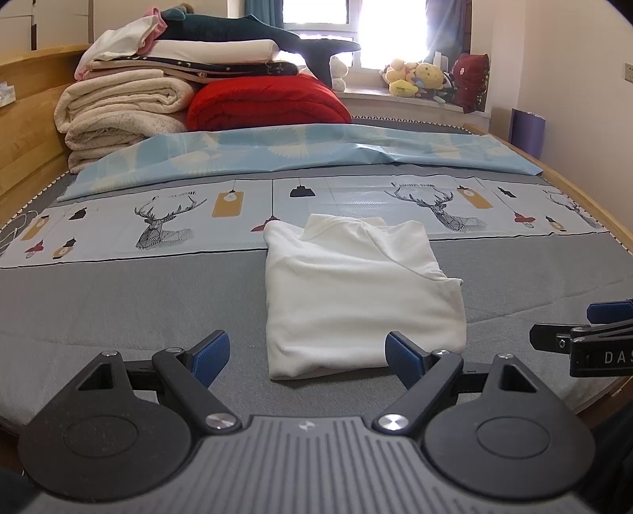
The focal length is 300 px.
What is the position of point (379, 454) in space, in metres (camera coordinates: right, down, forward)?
(0.014, 0.039, 0.050)

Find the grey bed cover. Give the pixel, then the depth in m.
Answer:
(138,300), 0.376 m

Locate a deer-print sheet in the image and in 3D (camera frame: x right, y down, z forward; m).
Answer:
(158, 221), at (-0.315, -0.090, 0.557)

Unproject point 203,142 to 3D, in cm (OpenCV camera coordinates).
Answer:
(-34.0, -39.3, 85.4)

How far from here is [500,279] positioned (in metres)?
0.41

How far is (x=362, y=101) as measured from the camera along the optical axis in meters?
1.32

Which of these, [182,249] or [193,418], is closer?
[193,418]

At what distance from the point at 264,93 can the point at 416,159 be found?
52.1cm

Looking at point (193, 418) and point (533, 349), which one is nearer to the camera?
point (193, 418)

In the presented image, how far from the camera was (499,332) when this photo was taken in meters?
0.33

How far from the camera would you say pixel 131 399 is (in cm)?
6.1

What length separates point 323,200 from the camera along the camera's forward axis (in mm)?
624

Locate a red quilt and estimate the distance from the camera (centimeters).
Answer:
[269, 102], 84.1 centimeters

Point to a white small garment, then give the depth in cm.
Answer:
[356, 292], 33.4 cm

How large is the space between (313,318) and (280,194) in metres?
0.40

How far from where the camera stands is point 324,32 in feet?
5.70

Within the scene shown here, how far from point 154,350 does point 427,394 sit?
33.3 centimetres

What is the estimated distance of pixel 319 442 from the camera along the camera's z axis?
0.178 feet

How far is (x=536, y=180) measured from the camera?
0.82 meters

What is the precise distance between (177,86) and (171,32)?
0.30m

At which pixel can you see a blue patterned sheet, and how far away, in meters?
[316, 150], 0.832 meters
